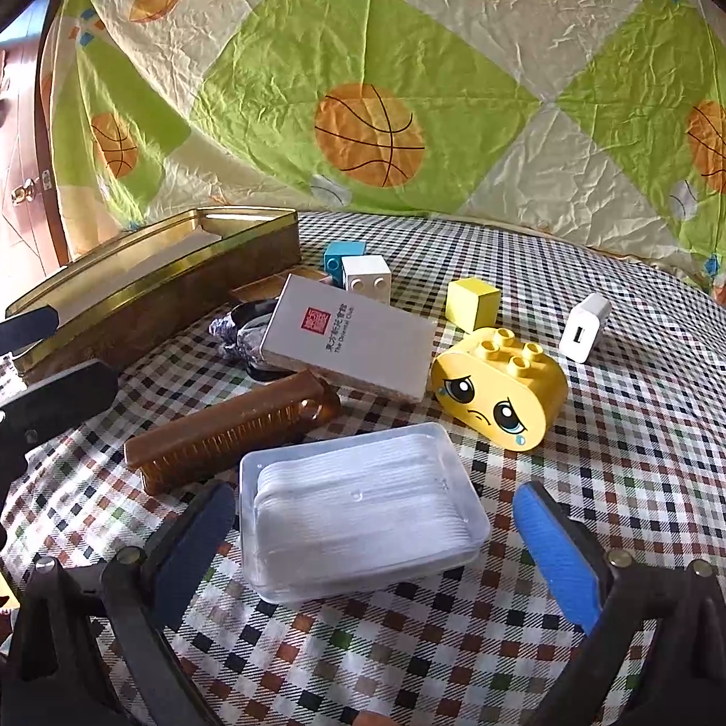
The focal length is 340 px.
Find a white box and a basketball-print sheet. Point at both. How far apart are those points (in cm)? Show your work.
White box: pixel (363, 344), depth ~ 15.5 cm
Basketball-print sheet: pixel (606, 167), depth ~ 32.1 cm
Offset in the image plane ~ 43.3 cm
Depth offset = 32.1 - 15.5 = 16.6 cm
Total distance = sqrt(offset in the image plane**2 + depth offset**2) = sqrt(43.3**2 + 16.6**2) = 46.4 cm
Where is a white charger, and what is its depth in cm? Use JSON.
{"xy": [587, 319], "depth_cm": 19.0}
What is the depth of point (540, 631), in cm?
8.7
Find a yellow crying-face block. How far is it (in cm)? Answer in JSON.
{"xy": [494, 381], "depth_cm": 14.1}
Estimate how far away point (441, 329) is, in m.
0.231
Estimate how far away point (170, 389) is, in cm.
18.0
